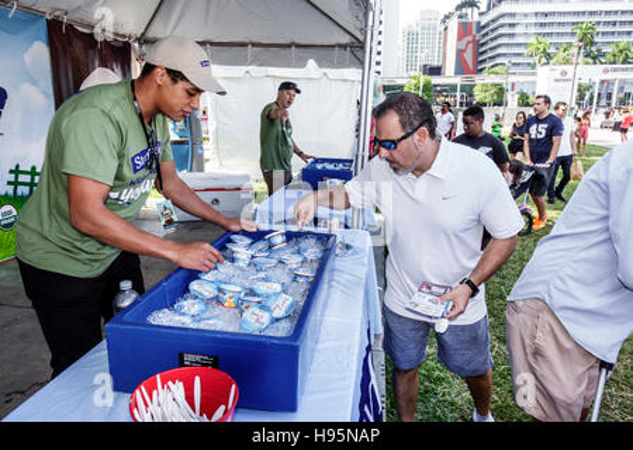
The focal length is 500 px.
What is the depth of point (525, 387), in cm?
156.1
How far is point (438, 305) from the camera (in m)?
1.509
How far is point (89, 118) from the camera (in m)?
1.329
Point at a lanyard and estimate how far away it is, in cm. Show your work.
Location: (151, 144)
Endpoints: (132, 80), (162, 191)
Size in the image = sqrt((162 - 132)^2 + (191 - 80)^2) = 115 px
Physical size ≈ 36.6 cm
Distance from the camera = focal length * physical size / size in the image = 500 * 36.6 / 115 = 159.1 cm
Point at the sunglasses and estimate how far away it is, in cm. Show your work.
Location: (395, 142)
Endpoints: (380, 146), (424, 123)
Size in the image = sqrt((424 - 380)^2 + (146 - 123)^2) = 50 px
Physical size ≈ 15.3 cm
Distance from the camera = focal length * physical size / size in the image = 500 * 15.3 / 50 = 153.0 cm
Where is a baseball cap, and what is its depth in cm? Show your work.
Location: (184, 61)
Endpoints: (155, 42), (225, 90)
Size in the image = sqrt((225 - 155)^2 + (90 - 42)^2) = 85 px
Physical size ≈ 23.9 cm
Distance from the camera = focal length * physical size / size in the image = 500 * 23.9 / 85 = 140.6 cm
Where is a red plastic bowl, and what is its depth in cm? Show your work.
Location: (207, 391)
Endpoints: (138, 386), (238, 393)
Size in the image = sqrt((238 - 138)^2 + (393 - 386)^2) = 100 px
Physical size ≈ 21.0 cm
Distance from the camera = focal length * physical size / size in the image = 500 * 21.0 / 100 = 105.0 cm
